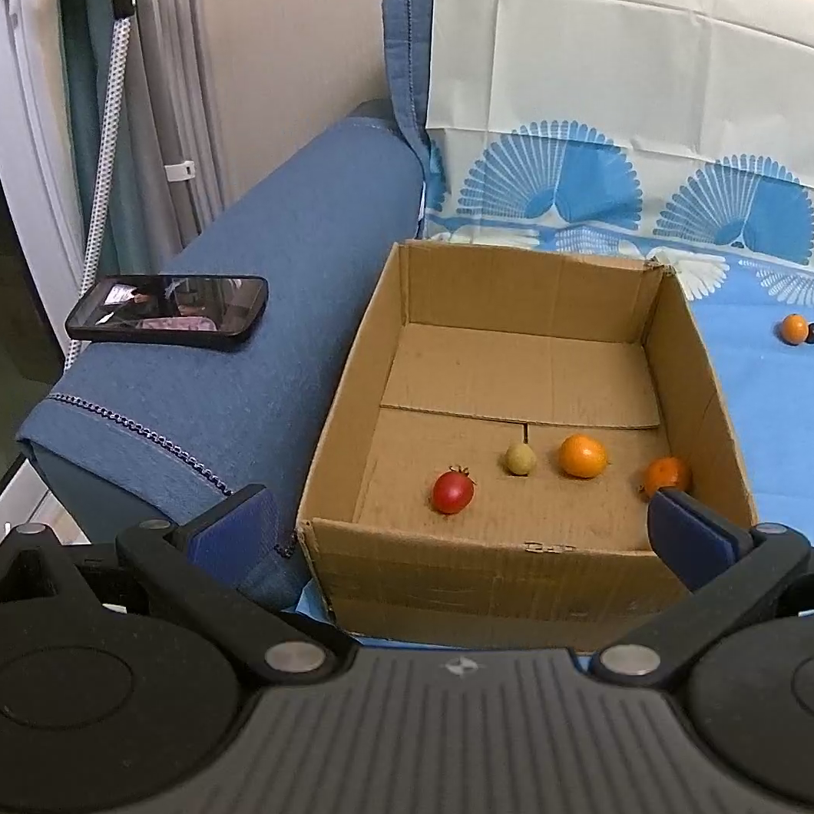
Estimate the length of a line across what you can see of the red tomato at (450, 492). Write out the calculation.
True span ≈ 3.8 cm
Edges: (431, 506), (472, 478)
Apparent span = √((472 - 431)² + (506 - 478)²) = 50 px
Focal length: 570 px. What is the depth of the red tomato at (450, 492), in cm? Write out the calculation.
Depth = focal length · true span / apparent span = 570 · 3.8 / 50 = 43.3 cm
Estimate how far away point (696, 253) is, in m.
0.812
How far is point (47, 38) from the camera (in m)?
0.687
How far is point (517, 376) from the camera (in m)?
0.572
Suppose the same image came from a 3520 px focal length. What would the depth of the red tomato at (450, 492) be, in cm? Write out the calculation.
Depth = focal length · true span / apparent span = 3520 · 3.8 / 50 = 267.5 cm
